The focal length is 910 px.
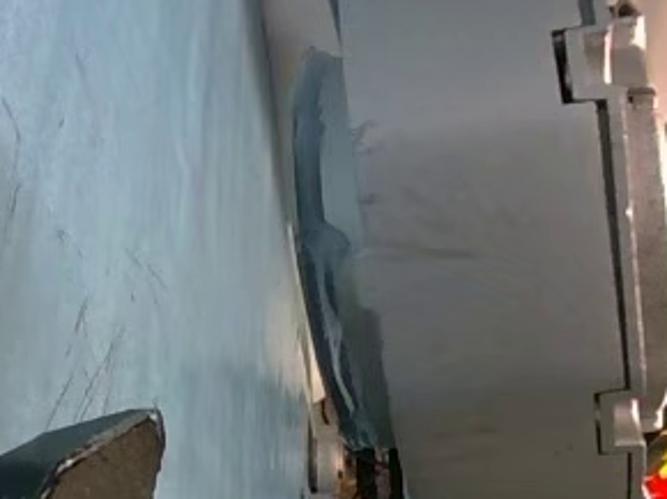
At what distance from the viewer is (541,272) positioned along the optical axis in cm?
9.1

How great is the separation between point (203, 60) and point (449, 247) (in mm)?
395

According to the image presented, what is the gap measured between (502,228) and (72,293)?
0.579 ft

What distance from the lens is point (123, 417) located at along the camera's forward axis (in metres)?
0.10

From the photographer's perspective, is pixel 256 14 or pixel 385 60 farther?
pixel 256 14

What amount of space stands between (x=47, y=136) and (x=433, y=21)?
0.521 feet

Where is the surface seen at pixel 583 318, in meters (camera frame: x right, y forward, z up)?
(0.025, 0.092, -0.007)

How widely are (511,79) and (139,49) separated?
0.27 meters

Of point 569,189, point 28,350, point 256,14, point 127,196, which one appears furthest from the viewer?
point 256,14

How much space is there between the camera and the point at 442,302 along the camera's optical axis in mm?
92

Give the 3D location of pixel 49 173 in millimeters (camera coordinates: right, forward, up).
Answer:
(-70, 231, 18)

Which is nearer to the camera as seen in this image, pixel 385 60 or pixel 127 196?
pixel 385 60

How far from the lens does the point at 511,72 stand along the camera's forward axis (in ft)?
0.30

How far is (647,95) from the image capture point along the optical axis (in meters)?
0.09

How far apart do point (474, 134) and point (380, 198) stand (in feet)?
0.04

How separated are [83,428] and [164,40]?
304 mm

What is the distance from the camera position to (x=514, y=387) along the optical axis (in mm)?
94

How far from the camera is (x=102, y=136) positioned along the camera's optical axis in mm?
283

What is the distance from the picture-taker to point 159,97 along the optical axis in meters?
0.37

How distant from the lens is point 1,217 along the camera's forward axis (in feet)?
0.65

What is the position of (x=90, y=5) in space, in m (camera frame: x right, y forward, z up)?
(-0.070, 0.278, 0.070)

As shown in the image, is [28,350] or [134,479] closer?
[134,479]

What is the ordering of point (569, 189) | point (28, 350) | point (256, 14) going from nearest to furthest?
1. point (569, 189)
2. point (28, 350)
3. point (256, 14)
